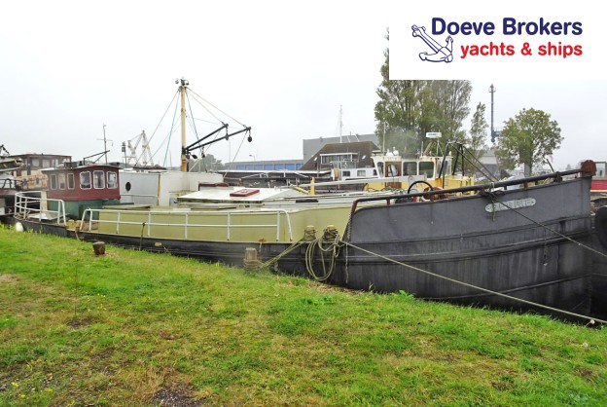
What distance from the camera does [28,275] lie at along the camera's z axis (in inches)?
258

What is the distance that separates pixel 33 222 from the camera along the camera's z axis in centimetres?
1460

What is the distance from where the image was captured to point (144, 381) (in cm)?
325

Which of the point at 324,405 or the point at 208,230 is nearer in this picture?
the point at 324,405

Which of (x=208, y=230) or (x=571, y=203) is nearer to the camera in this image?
(x=571, y=203)

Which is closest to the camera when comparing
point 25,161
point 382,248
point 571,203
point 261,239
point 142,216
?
point 571,203

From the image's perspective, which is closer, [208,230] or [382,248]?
[382,248]

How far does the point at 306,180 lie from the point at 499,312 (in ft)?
89.2

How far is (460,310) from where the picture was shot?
574cm

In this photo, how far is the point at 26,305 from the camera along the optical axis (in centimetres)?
502

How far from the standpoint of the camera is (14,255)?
26.8 feet

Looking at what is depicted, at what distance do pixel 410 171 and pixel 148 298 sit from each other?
1340 centimetres

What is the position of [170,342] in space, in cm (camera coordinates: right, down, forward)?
(-143, 149, 401)

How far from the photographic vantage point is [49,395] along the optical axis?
298 cm

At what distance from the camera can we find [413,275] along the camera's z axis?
7078 mm

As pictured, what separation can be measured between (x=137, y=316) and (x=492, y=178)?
25.3ft

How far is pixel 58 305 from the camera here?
5.02m

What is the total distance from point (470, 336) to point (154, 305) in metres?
4.08

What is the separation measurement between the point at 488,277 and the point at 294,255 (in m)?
4.02

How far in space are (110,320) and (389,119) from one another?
2757cm

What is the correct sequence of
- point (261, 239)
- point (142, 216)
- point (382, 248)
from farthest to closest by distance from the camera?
point (142, 216)
point (261, 239)
point (382, 248)

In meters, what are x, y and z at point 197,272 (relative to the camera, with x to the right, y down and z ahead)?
(-2.20, 1.43, 7.77)

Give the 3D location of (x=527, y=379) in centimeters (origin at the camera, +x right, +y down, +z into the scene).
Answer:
(199, 155, 331)
